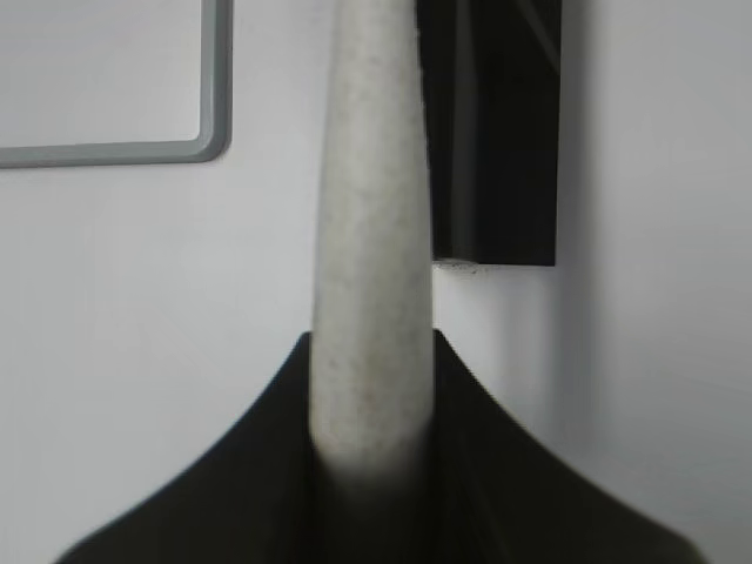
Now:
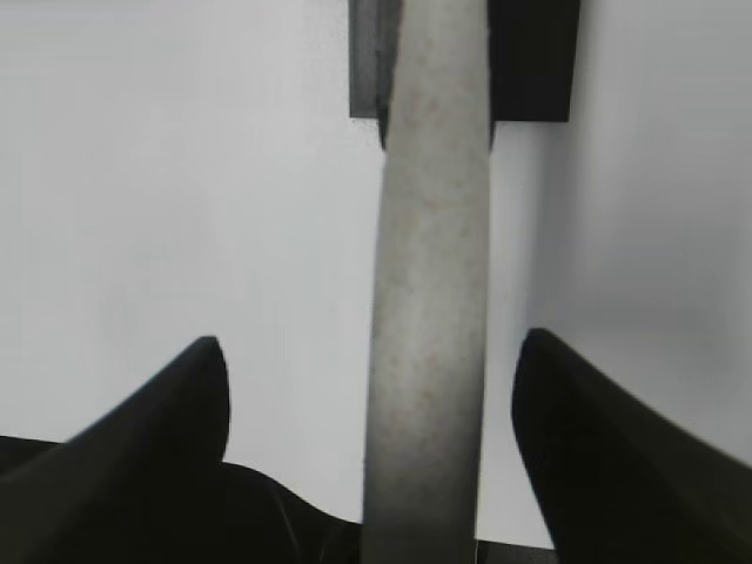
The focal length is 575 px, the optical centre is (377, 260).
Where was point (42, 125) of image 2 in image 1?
[89, 260]
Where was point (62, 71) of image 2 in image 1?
[112, 214]
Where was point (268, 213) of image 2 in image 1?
[278, 336]
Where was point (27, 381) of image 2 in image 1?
[36, 509]
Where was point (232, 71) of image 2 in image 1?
[254, 211]
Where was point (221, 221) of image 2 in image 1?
[235, 344]
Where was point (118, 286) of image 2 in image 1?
[134, 409]
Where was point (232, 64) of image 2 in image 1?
[254, 205]
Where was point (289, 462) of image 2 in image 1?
out of view
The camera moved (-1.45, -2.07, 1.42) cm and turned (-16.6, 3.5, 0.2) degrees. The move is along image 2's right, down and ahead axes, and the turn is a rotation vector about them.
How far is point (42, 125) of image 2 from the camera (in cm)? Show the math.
In image 1: (89, 260)
Lens distortion: small
With the camera's turn undone = (89, 260) rotated by (16.6, -3.5, -0.2) degrees = (29, 87)
Shift in y = 87 − 125 = -38 px
Pixels from centre = 87 − 260 = -173 px
Depth = (focal length × move down − pixels from centre × move ahead) ÷ shift = (575 × (-2.07) − (-173) × 1.42) ÷ (-38) = (-1190.25 − (-245.66)) ÷ (-38) = -944.59 ÷ (-38) = 24.9 cm
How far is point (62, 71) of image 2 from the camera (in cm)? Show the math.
In image 1: (112, 214)
Lens distortion: small
With the camera's turn undone = (112, 214) rotated by (16.6, -3.5, -0.2) degrees = (47, 34)
Shift in y = 34 − 71 = -37 px
Pixels from centre = 34 − 260 = -226 px
Depth = (focal length × move down − pixels from centre × move ahead) ÷ shift = (575 × (-2.07) − (-226) × 1.42) ÷ (-37) = (-1190.25 − (-320.92)) ÷ (-37) = -869.33 ÷ (-37) = 23.5 cm
